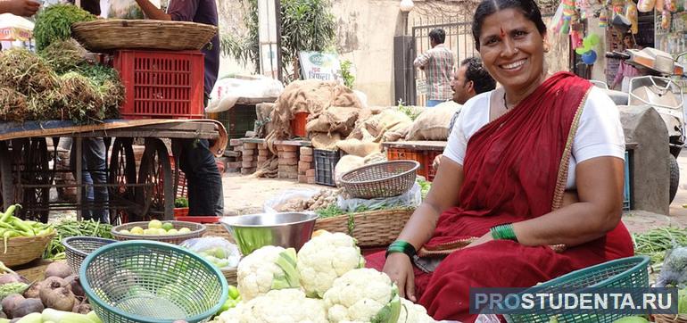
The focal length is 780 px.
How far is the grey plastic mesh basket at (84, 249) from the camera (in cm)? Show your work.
Opposite edges: (74, 273), (116, 240)
Physical span ~ 23.8 cm
Span in pixels = sqrt((116 - 74)**2 + (273 - 240)**2) = 53 px
Depth = focal length * physical span / span in pixels = 780 * 23.8 / 53 = 350.3 cm
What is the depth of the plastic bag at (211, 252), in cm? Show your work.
Opposite edges: (187, 239), (235, 267)
Physical span ~ 25.4 cm
Span in pixels = sqrt((235 - 187)**2 + (267 - 239)**2) = 56 px
Depth = focal length * physical span / span in pixels = 780 * 25.4 / 56 = 353.8 cm
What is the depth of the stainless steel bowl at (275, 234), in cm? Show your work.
Opposite edges: (221, 223), (316, 214)
Physical span ~ 37.3 cm
Span in pixels = sqrt((316 - 221)**2 + (223 - 214)**2) = 95 px
Depth = focal length * physical span / span in pixels = 780 * 37.3 / 95 = 306.3 cm
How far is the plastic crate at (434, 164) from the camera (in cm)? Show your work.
Opposite edges: (435, 151), (431, 181)
Physical span ~ 28.2 cm
Span in pixels = sqrt((435 - 431)**2 + (181 - 151)**2) = 30 px
Depth = focal length * physical span / span in pixels = 780 * 28.2 / 30 = 733.2 cm
